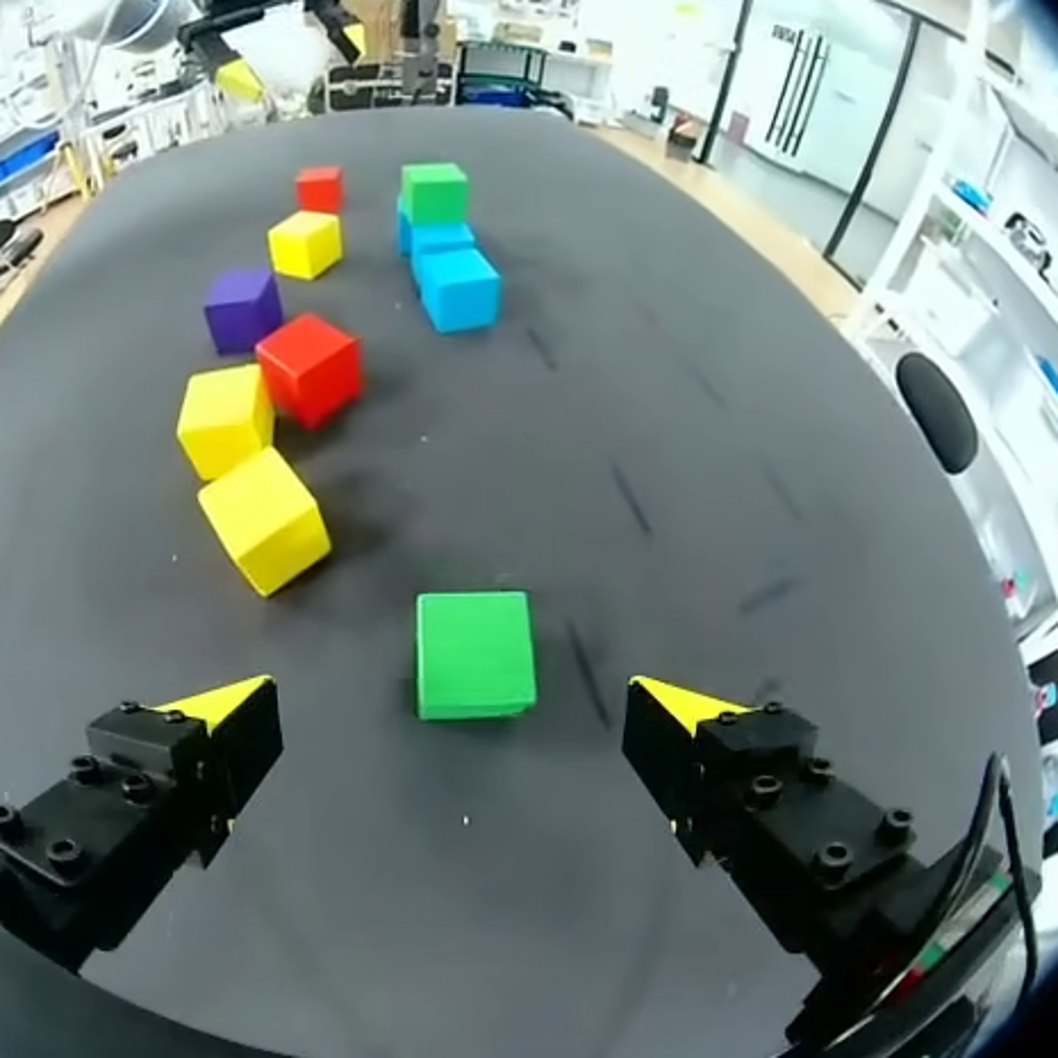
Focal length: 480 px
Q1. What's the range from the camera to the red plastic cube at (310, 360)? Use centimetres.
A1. 16.6 cm

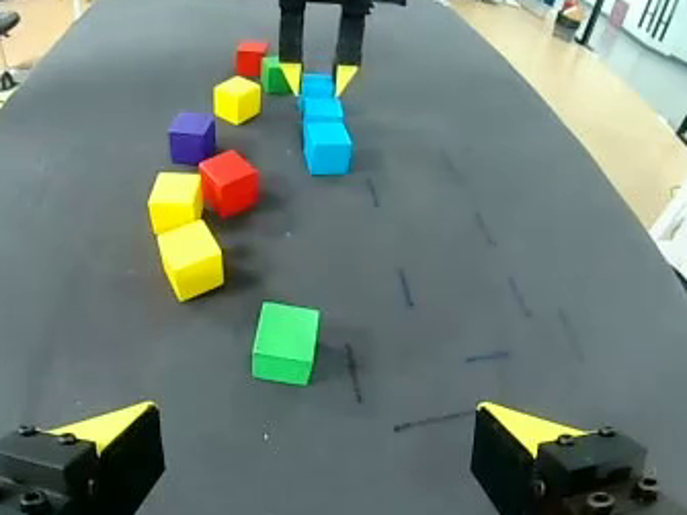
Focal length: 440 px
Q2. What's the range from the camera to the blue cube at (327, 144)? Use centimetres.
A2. 31.8 cm

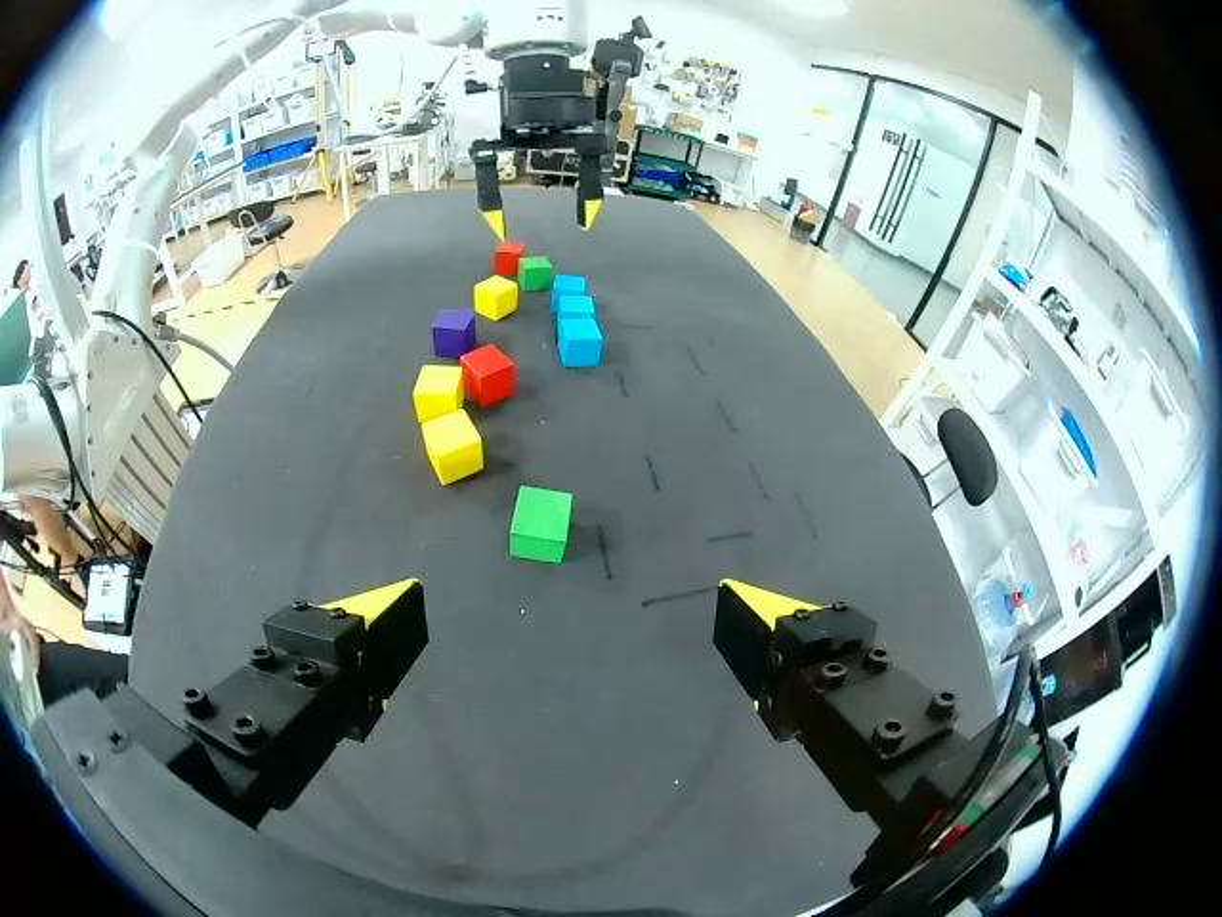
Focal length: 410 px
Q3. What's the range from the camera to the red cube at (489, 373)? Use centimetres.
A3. 27.7 cm

